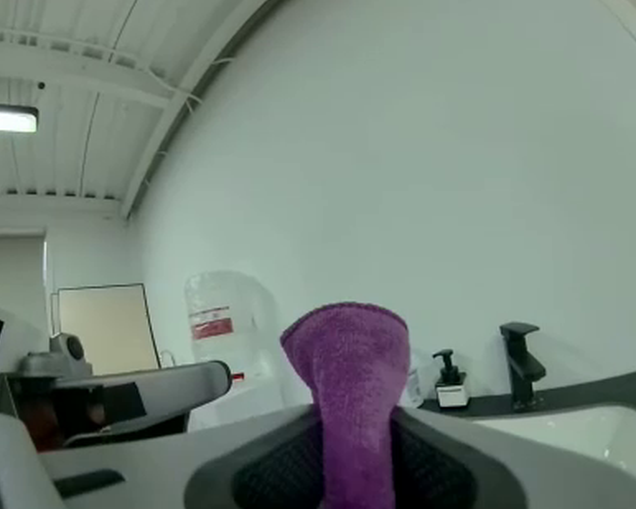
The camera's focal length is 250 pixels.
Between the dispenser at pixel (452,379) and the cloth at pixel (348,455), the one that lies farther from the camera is the dispenser.
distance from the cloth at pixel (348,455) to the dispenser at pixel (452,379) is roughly 60 centimetres
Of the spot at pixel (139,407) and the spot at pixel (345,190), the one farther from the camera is the spot at pixel (345,190).
